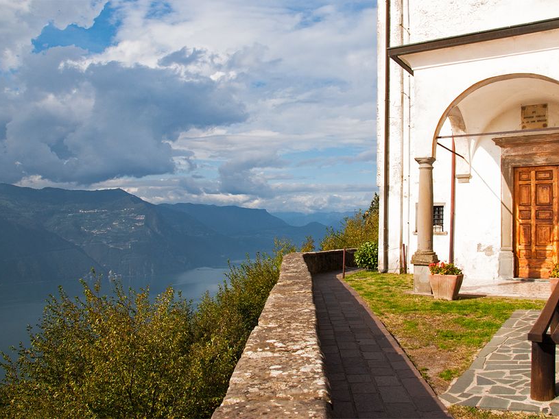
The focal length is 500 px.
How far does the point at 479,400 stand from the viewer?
4.22 m

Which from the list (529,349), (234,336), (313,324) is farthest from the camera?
(234,336)

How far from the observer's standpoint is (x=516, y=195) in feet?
38.8

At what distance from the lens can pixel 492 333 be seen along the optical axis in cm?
640

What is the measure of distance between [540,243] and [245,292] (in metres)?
7.14

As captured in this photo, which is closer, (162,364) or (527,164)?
(162,364)

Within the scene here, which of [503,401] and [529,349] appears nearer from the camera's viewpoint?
[503,401]

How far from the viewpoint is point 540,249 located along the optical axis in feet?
37.8

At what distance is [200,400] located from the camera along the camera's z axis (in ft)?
18.9

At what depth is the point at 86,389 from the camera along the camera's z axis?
567cm

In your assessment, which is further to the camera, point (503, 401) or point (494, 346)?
point (494, 346)

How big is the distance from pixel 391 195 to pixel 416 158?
424 centimetres

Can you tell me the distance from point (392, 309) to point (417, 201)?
19.4 feet

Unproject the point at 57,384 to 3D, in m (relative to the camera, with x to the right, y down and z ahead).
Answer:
(-3.53, 2.79, 8.16)

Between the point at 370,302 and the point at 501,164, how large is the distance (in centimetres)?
552

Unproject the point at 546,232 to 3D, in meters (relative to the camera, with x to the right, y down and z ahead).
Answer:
(6.16, 0.52, 11.40)

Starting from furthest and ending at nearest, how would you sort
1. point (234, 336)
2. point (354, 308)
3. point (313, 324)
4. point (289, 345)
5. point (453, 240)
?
point (453, 240) → point (234, 336) → point (354, 308) → point (313, 324) → point (289, 345)

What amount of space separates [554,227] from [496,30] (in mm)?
5013

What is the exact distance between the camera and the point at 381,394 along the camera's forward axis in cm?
429

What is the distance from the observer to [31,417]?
6.38m

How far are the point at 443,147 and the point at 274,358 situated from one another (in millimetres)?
9584

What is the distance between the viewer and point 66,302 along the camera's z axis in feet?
30.6

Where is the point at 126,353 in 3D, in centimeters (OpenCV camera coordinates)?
(-183, 172, 610)
